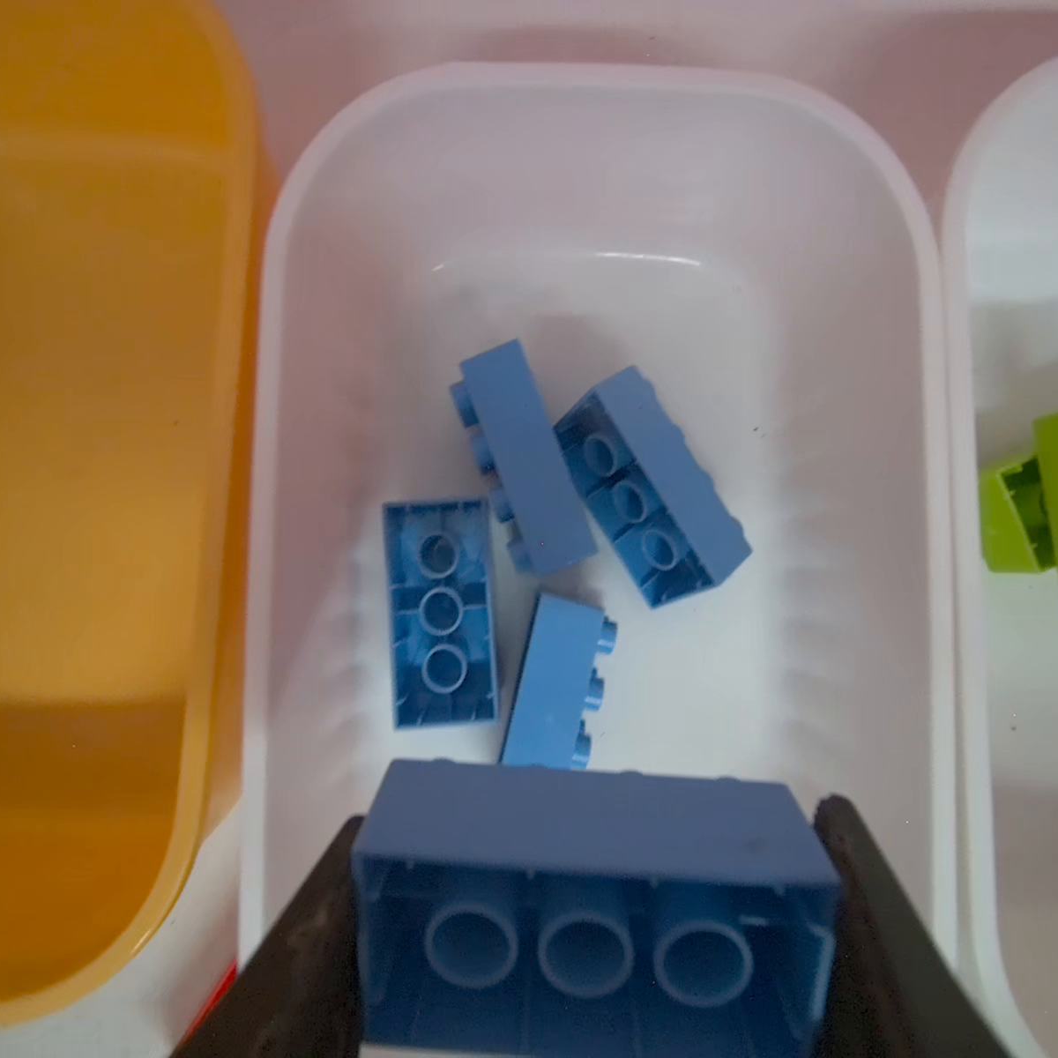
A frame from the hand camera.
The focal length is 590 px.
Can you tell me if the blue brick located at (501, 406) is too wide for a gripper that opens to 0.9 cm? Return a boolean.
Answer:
true
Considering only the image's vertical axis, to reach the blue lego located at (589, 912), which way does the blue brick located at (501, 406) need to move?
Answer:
down
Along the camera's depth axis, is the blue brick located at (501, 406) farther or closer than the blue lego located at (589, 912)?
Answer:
farther
